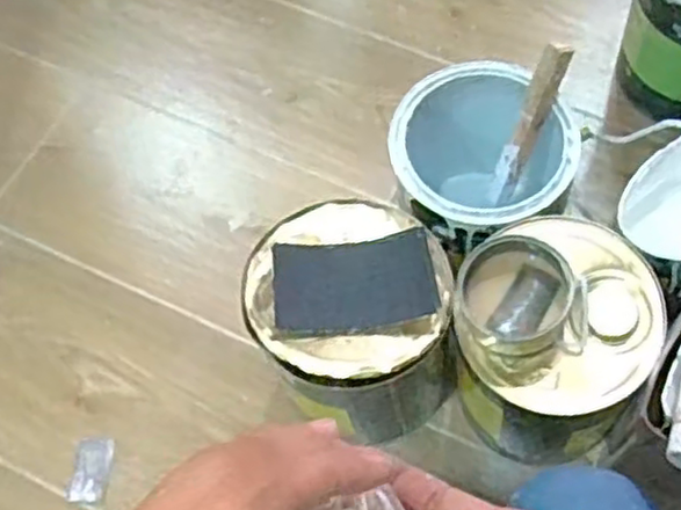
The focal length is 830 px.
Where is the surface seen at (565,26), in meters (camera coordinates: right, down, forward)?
(0.274, -0.280, 0.972)

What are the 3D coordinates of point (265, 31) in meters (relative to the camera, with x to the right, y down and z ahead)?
(-0.091, -0.277, 1.037)

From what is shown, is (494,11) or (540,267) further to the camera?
(494,11)

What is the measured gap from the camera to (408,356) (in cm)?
61.8

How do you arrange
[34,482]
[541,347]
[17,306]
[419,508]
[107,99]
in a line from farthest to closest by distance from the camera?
[107,99] > [17,306] > [34,482] > [541,347] > [419,508]

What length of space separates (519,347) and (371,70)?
0.484 meters

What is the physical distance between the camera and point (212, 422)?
0.859 meters

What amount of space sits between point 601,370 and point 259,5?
67.3cm

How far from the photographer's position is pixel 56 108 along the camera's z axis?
3.400 ft

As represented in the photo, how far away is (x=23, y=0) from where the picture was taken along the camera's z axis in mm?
1113

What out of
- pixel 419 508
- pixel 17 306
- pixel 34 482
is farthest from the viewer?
pixel 17 306

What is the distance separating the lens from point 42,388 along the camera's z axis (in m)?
0.889

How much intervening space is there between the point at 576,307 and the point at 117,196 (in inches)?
22.20

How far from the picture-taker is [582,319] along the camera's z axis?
2.048 ft

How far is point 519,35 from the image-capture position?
38.67 inches

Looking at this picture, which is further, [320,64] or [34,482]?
[320,64]

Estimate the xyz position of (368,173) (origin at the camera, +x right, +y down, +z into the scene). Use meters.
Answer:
(0.033, -0.093, 0.937)

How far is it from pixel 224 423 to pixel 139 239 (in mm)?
233

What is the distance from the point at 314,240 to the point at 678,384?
0.304 m

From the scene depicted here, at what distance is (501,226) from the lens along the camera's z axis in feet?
2.212

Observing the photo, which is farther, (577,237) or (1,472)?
(1,472)

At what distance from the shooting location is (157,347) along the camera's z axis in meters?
0.895

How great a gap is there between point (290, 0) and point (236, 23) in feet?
0.245
